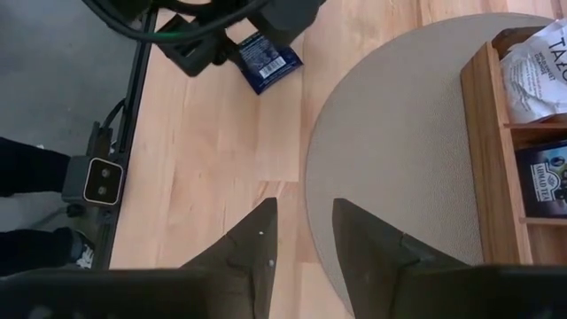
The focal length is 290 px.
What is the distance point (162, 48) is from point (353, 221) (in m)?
0.227

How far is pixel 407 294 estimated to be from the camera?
58 millimetres

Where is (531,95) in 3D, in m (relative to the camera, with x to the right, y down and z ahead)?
(0.209, -0.056, 0.237)

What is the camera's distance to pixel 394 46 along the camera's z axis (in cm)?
32.6

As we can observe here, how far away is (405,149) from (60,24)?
1957mm

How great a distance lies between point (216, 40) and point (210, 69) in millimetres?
106

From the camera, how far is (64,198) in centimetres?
26.7

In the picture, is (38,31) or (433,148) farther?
(38,31)

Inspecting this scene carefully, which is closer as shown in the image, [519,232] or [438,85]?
[519,232]

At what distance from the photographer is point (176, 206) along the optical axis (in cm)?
30.8

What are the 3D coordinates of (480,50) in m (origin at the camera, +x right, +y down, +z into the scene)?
(0.188, -0.104, 0.267)

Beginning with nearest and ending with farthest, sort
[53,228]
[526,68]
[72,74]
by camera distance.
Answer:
[526,68]
[53,228]
[72,74]

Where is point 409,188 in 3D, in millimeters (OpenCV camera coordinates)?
(127, 26, 283)

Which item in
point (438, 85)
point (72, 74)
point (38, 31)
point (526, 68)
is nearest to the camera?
point (526, 68)

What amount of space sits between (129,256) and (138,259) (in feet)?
0.035

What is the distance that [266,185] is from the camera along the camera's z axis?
11.89 inches

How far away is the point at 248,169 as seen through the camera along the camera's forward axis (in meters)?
0.309

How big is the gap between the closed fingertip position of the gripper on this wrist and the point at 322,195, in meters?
0.185

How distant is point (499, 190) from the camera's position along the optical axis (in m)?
0.237

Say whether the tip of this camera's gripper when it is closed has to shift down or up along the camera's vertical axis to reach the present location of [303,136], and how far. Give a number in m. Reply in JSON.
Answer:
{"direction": "up", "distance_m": 0.045}

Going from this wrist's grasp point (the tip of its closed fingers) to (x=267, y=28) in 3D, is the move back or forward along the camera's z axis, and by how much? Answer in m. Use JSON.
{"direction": "forward", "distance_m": 0.121}

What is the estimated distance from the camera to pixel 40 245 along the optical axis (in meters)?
0.915

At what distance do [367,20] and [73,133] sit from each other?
57.89 inches

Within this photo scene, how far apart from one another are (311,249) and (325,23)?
26.4 cm

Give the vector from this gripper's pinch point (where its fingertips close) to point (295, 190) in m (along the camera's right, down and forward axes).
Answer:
(0.004, 0.012, 0.187)

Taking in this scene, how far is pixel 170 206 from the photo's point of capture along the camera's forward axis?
309 millimetres

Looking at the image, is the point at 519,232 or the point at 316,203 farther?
the point at 316,203
